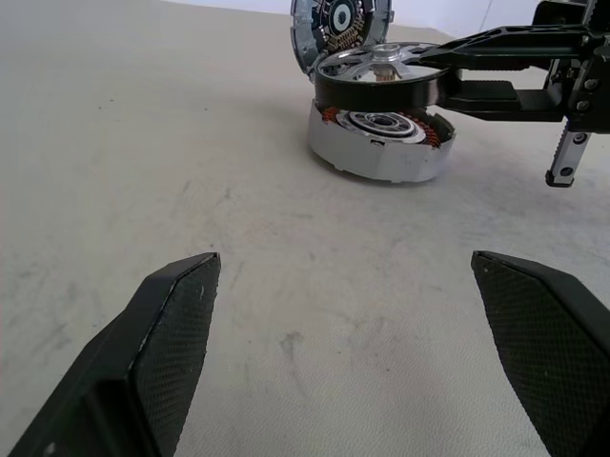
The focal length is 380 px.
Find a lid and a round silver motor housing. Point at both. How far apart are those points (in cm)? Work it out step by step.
Lid: pixel (329, 28), depth ≈ 24.3 cm
Round silver motor housing: pixel (372, 156), depth ≈ 22.0 cm
Offset across the image ≈ 9.3 cm
Depth offset = 24.3 - 22.0 = 2.3 cm
Total distance = sqrt(offset across the image^2 + depth offset^2) = sqrt(9.3^2 + 2.3^2) = 9.6 cm
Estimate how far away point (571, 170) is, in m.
0.211
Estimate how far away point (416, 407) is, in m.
0.117
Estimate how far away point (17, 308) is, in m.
0.124
